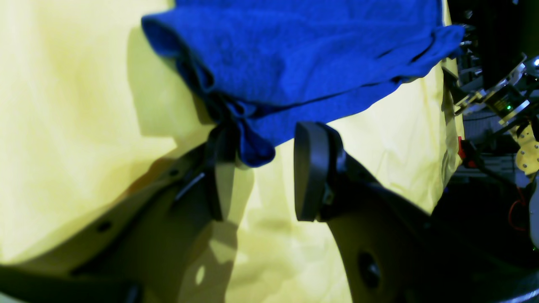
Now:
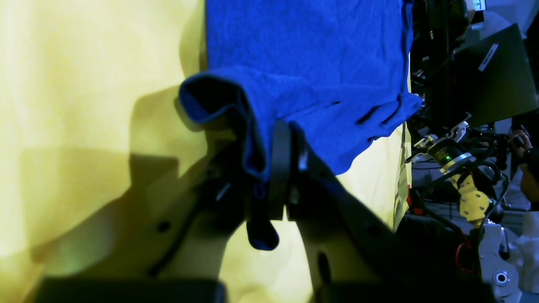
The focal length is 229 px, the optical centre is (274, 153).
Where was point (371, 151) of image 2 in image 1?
[401, 97]
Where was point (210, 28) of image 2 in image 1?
out of view
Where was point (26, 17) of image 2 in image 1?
out of view
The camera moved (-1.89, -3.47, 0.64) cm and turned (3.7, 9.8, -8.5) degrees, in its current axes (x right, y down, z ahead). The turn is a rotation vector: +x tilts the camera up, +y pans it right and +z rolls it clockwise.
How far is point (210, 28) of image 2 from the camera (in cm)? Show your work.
Match in image 1: out of view, so can't triangulate
Depth ≈ 11.7 cm
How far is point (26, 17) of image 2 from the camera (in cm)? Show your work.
Match in image 1: out of view, so can't triangulate
Depth ≈ 6.8 cm
